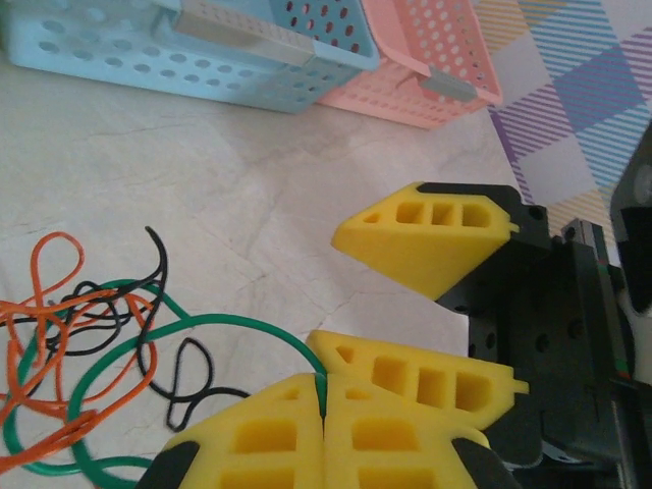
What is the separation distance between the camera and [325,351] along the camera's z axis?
4.86 inches

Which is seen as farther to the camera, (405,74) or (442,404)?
(405,74)

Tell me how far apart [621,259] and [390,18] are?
1.507ft

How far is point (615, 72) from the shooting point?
54.5 cm

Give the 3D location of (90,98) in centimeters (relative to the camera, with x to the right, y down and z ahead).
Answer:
(-12.9, -8.3, 22.3)

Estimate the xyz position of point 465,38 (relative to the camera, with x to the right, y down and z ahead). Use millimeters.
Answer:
(159, -228, 435)

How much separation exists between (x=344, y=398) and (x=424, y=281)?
10.1 centimetres

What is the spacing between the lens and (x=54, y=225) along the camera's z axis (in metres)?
0.194

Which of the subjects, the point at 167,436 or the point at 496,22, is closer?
the point at 167,436

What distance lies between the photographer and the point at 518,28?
24.30 inches

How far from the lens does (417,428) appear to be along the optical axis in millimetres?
68

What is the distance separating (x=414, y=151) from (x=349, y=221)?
0.994ft

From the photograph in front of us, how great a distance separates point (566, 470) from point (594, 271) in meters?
0.062

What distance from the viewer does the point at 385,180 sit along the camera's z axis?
0.378 m

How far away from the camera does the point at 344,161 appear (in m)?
0.348

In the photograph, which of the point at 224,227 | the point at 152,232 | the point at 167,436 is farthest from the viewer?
the point at 224,227

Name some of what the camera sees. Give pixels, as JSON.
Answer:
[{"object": "green cable", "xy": [235, 321]}]

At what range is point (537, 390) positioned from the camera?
10.9cm
